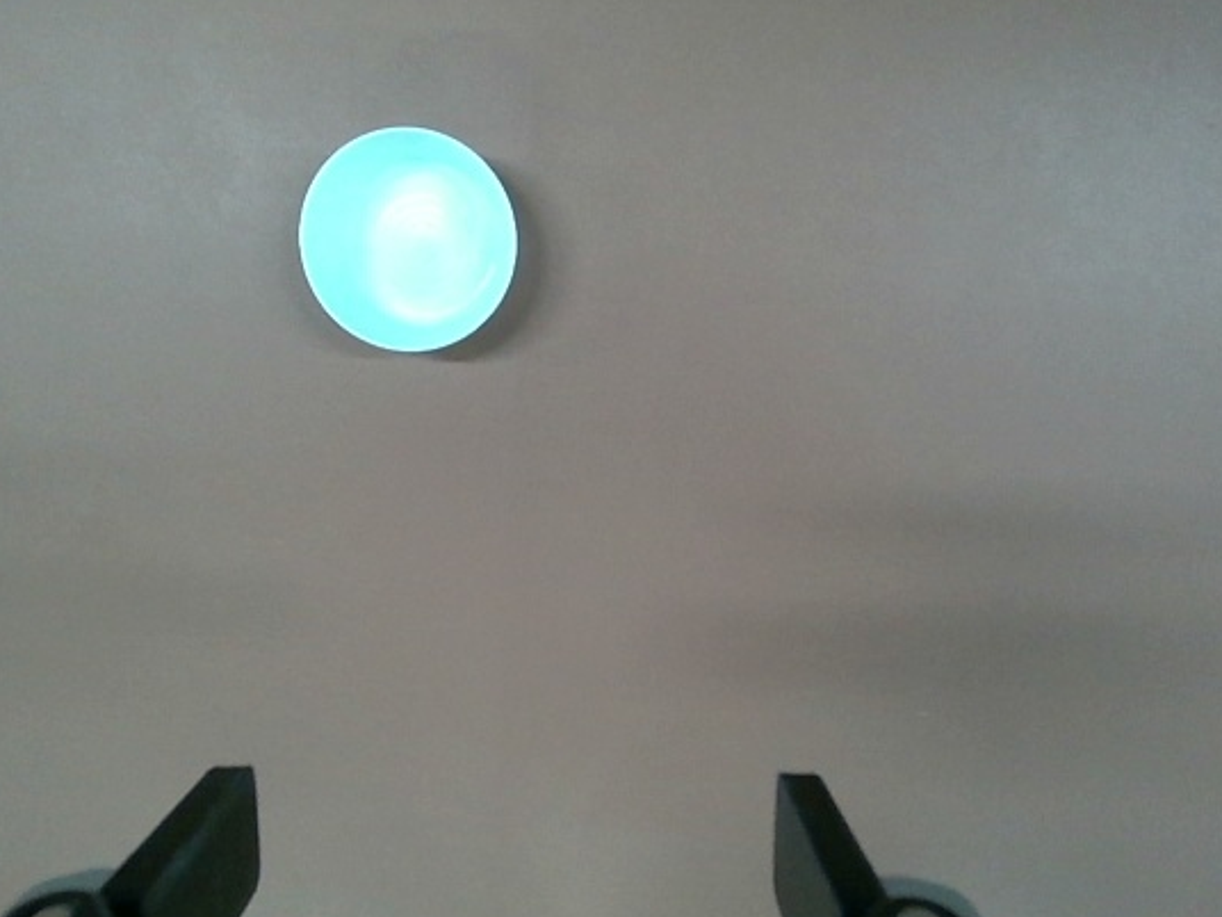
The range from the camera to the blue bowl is 507 mm.
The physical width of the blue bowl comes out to 119 mm.
